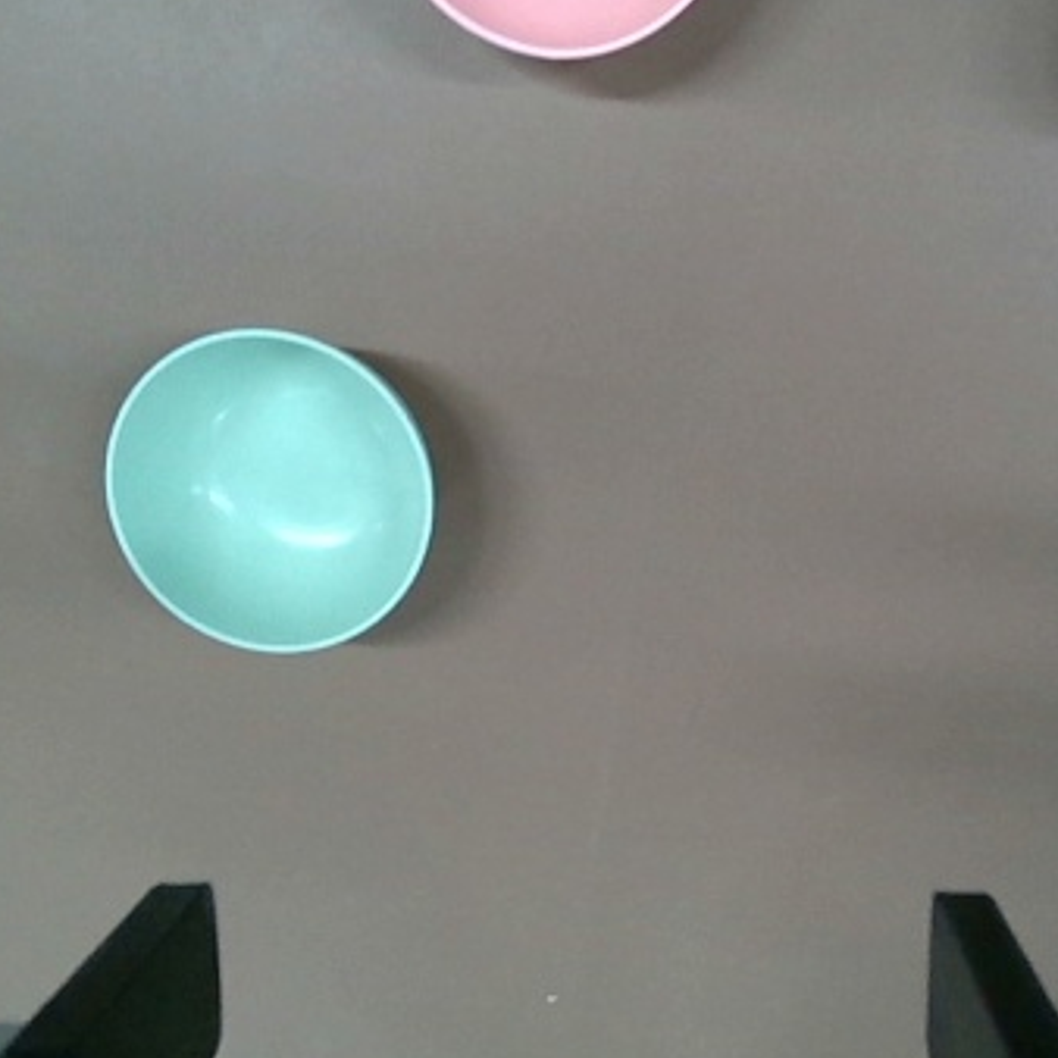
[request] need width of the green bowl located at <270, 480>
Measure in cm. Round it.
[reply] 13 cm
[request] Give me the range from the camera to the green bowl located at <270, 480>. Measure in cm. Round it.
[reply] 54 cm
